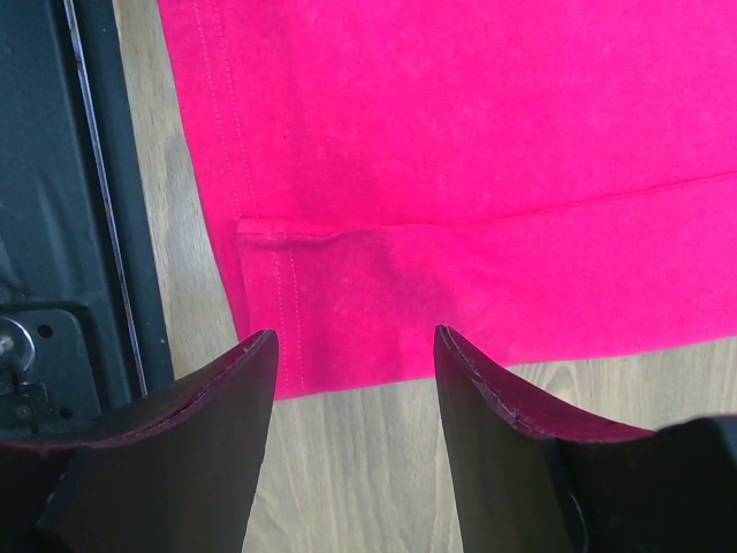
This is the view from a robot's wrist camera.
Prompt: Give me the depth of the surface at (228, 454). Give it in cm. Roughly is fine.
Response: 10

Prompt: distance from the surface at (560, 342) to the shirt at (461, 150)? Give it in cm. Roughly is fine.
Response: 10

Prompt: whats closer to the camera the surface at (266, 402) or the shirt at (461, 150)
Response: surface at (266, 402)

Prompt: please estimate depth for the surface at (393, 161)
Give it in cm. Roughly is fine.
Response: 19

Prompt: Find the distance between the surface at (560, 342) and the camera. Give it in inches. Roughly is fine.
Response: 8

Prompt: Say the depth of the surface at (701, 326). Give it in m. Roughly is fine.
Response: 0.22

